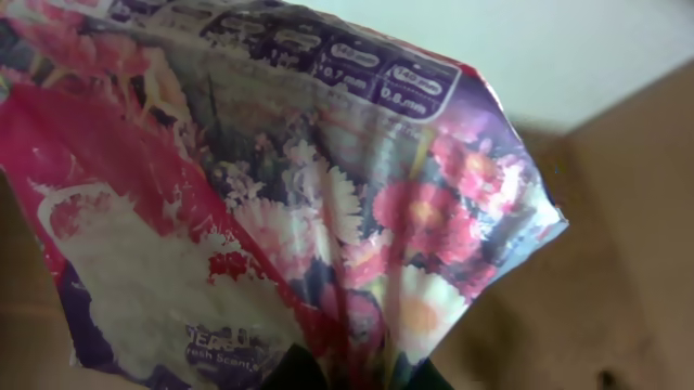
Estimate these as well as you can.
Input: Along the viewing direction, how far away is the point at <581, 52>? In inches, please.
Output: 25.4 in
Input: Along the viewing direction, how far away is the point at <583, 269>? In inches, please.
Output: 31.2 in
Input: Along the viewing direction, how far away is the point at <664, 86>? In inches, please.
Output: 27.7 in
